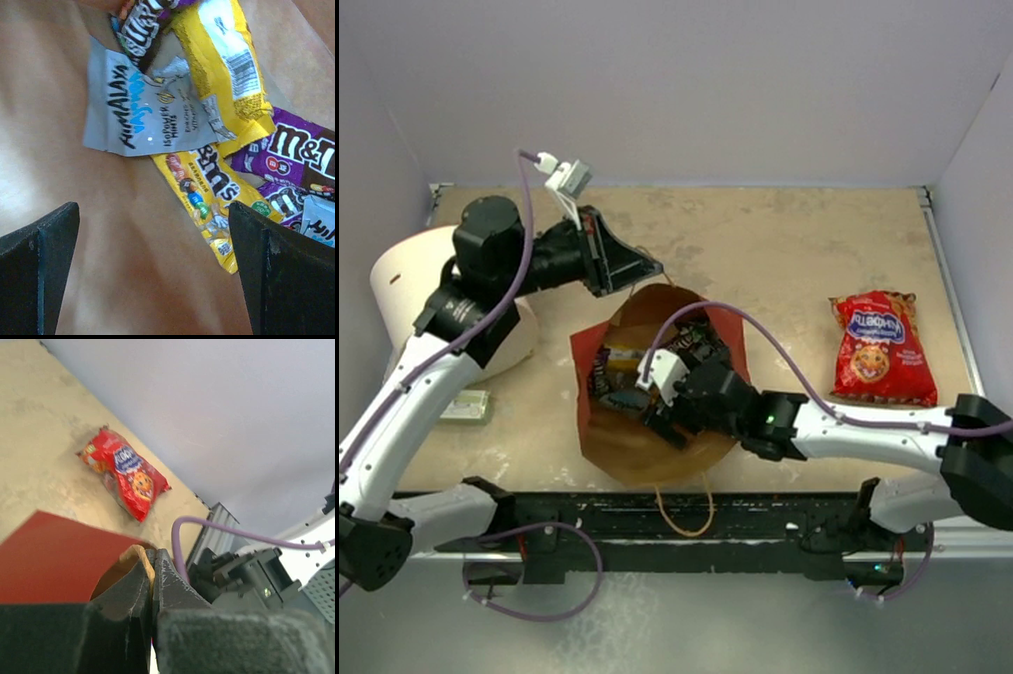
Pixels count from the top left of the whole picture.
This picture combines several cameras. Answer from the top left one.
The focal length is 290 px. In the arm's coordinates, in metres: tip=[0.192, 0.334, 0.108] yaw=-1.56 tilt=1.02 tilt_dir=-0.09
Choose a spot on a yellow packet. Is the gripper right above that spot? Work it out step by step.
Yellow packet: pixel (205, 192)
Where the gripper would land: (138, 209)
Error right in the image ≈ 0.057 m
Error up in the image ≈ 0.014 m
Image right, in the arm's axes = (cos(yaw), sin(yaw)) = (cos(-1.56), sin(-1.56)) = (0.011, -1.000)
Image up, in the arm's axes = (-sin(yaw), cos(yaw)) = (1.000, 0.011)
Move = error right · image right + error up · image up = 0.057 · (0.011, -1.000) + 0.014 · (1.000, 0.011) = (0.015, -0.057) m
New position = tip + move = (0.192, 0.334) + (0.015, -0.057) = (0.207, 0.277) m
Length of the move = √(0.015² + (-0.057)²) = 0.059 m
Lined up (within 0.02 m)? 0.059 ≥ 0.02, so no
